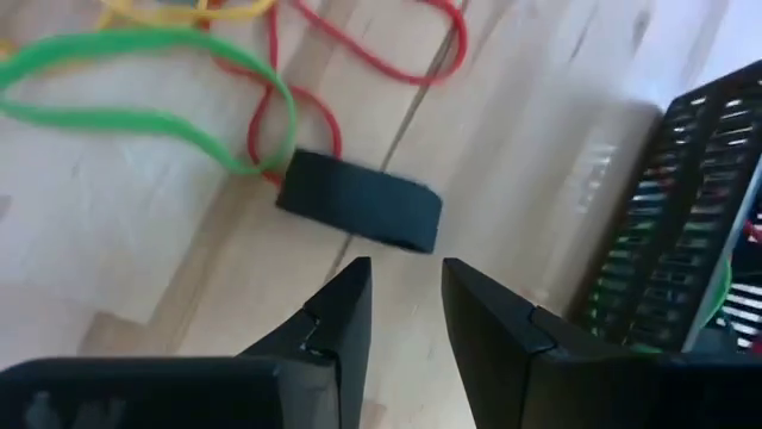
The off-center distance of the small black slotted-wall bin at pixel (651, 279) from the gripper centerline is 3.5 in to the right.
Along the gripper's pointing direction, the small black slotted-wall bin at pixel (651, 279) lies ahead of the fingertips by 1.1 in.
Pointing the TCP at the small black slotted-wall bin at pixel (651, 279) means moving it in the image down.
